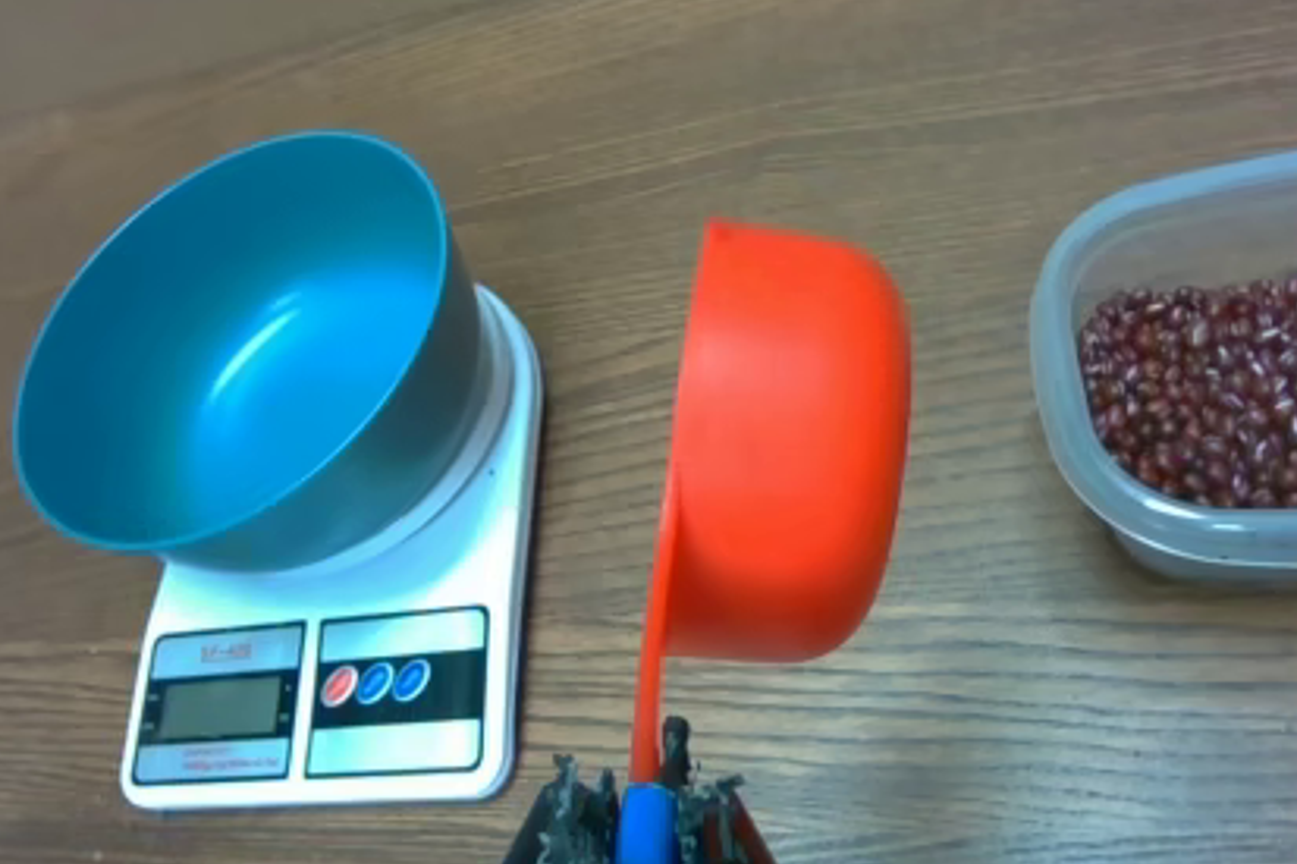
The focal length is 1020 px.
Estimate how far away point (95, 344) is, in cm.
37.8
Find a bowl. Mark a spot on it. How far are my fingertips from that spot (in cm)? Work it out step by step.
Where the fingertips would meet: pixel (668, 838), depth ≈ 9.5 cm
Bowl: pixel (249, 394), depth ≈ 41.1 cm
Forward = object depth - fingertip depth = 41.1 - 9.5 = 31.6 cm
Right of the fingertips ≈ -17.0 cm
Down from the fingertips ≈ -6.3 cm
Straight-line distance = √(forward² + right² + down²) = √(31.6² + (-17.0)² + (-6.3)²) = 36.4 cm
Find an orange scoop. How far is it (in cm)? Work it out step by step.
Location: (792, 369)
Edge pixels: (664, 499), (892, 529)
Apparent span = √((892 - 664)² + (529 - 499)²) = 230 px
True span ≈ 2.9 cm
Distance = focal length × true span / apparent span = 1020 × 2.9 / 230 = 12.9 cm
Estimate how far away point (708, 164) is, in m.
0.454
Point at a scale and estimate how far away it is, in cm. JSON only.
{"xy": [325, 686], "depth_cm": 35.6}
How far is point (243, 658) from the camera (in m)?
0.371
